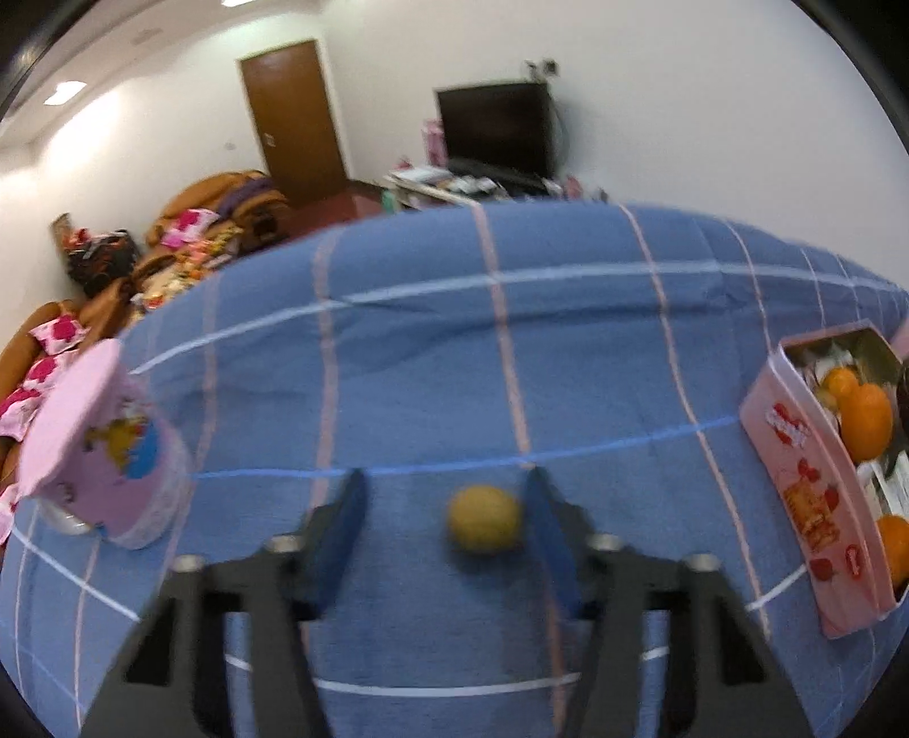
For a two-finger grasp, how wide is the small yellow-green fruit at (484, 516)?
approx. 1.0 inches
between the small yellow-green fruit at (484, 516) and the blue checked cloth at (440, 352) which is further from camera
the blue checked cloth
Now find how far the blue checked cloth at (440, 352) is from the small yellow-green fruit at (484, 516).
approx. 3.5 inches
